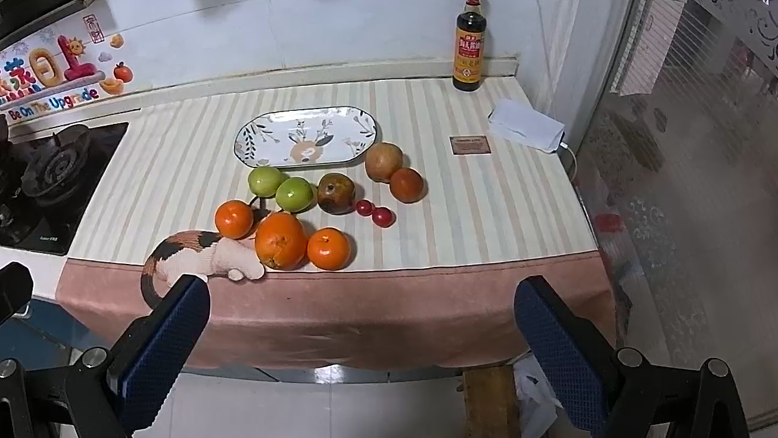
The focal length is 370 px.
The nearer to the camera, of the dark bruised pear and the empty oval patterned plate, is the dark bruised pear.
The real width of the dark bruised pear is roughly 6.1 centimetres.
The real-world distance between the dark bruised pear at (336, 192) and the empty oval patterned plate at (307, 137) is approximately 19.3 centimetres.
